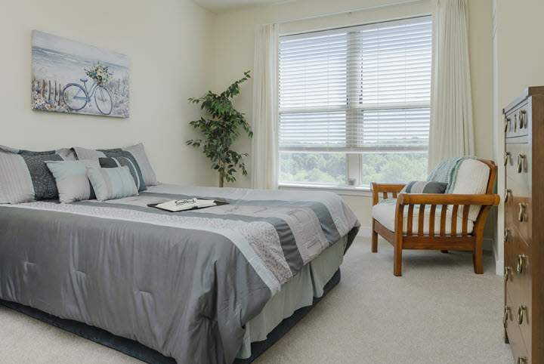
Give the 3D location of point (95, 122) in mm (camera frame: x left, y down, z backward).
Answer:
(1590, -534, -3318)

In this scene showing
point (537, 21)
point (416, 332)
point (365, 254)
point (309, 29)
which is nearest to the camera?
point (416, 332)

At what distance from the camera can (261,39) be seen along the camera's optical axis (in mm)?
4543

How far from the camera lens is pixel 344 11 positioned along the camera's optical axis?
414cm

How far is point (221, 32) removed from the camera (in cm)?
490

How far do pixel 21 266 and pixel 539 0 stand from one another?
381cm

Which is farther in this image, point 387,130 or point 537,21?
point 387,130

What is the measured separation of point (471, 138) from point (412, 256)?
1306 mm

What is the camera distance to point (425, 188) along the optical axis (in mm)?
3119

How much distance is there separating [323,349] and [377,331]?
37 centimetres

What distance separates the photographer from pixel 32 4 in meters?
2.79

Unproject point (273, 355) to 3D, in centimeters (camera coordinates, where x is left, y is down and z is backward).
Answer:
(-1, 83, -176)

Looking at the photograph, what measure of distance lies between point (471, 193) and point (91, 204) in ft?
9.19

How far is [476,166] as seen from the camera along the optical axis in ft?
9.78

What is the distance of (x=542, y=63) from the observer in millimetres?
2656

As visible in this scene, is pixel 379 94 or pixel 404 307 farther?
pixel 379 94

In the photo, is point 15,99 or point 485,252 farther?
point 485,252

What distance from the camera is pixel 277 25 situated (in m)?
4.47

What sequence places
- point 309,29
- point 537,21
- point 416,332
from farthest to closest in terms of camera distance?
point 309,29
point 537,21
point 416,332

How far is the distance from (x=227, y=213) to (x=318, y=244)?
1.82ft

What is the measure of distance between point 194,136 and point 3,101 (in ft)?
7.17

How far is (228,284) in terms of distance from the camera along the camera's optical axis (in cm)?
141

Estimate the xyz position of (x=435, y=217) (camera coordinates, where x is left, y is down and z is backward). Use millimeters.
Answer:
(-1342, 288, -3021)
